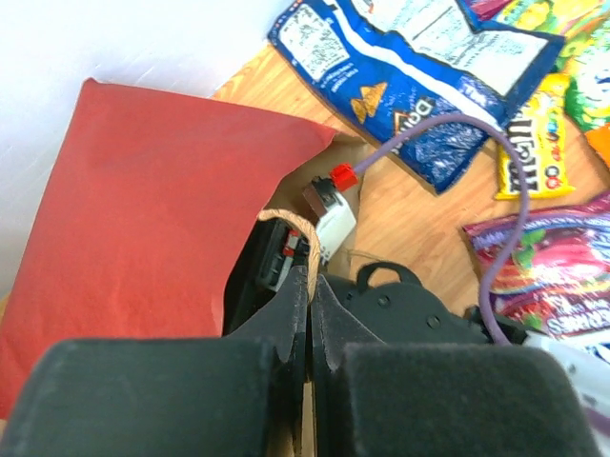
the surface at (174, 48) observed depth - 40 centimeters
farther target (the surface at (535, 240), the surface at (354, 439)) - the surface at (535, 240)
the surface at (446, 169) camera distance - 35 centimeters
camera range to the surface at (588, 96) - 34 centimeters
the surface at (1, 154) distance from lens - 36 centimeters
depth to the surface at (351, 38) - 41 centimeters
